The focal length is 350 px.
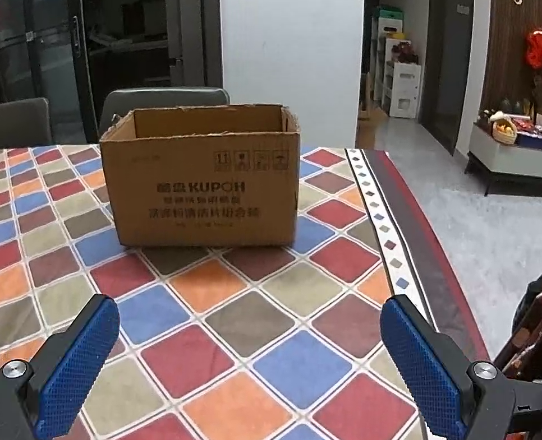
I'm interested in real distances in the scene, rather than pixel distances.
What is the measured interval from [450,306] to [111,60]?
3.086 meters

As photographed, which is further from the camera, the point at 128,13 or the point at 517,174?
the point at 128,13

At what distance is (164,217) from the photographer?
40.2cm

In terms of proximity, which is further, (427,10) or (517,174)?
(427,10)

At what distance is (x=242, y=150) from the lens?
36.3 cm

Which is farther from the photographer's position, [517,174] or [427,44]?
[427,44]

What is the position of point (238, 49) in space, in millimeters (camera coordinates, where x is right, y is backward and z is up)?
(-129, -1295, 699)

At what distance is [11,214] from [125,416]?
452 mm

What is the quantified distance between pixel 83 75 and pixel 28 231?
134.9 centimetres

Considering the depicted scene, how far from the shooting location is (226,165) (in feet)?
1.216

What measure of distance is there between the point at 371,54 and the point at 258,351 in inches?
159.42

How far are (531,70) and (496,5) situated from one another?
53.9 cm

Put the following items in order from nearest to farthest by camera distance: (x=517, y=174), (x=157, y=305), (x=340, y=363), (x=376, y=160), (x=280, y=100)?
(x=340, y=363) < (x=157, y=305) < (x=376, y=160) < (x=280, y=100) < (x=517, y=174)

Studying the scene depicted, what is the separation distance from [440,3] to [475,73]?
1085 millimetres

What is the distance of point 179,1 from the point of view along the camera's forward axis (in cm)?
137.4

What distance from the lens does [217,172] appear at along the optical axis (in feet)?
1.229

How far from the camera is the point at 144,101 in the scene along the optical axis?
80.2 centimetres

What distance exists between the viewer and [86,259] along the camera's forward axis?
1.335 ft

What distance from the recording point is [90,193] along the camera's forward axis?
1.822ft

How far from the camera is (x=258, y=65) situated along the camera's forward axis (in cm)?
132.9

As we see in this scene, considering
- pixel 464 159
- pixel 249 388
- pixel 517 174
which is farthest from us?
pixel 464 159

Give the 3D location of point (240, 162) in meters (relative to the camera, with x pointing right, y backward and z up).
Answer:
(-0.033, -0.370, 0.062)

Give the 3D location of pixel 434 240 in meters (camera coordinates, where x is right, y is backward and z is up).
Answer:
(0.227, -0.442, -0.030)
